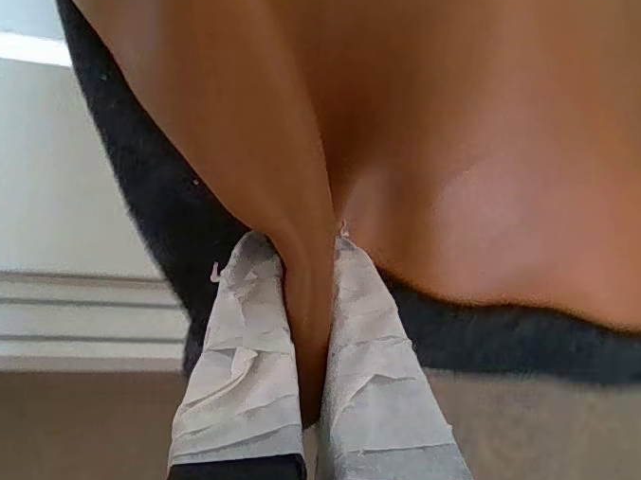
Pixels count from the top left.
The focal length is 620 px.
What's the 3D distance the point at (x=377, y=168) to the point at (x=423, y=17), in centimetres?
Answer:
The distance of the point at (x=377, y=168) from the point at (x=423, y=17) is about 3.6 centimeters.
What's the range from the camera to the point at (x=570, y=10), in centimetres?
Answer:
The point at (x=570, y=10) has a depth from the camera of 16.4 centimeters.
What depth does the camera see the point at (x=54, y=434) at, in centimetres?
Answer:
The range from the camera to the point at (x=54, y=434) is 69.2 centimeters.
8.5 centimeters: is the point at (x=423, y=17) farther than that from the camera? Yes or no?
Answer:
yes
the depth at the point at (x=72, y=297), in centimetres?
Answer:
The point at (x=72, y=297) lies at roughly 66.9 centimeters from the camera.
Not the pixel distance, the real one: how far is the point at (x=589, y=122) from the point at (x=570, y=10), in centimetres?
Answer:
Straight-line distance, the point at (x=589, y=122) to the point at (x=570, y=10): 2.9 centimeters.
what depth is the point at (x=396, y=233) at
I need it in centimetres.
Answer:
The point at (x=396, y=233) is at a depth of 15.9 centimeters.
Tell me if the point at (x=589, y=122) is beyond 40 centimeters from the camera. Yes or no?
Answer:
no
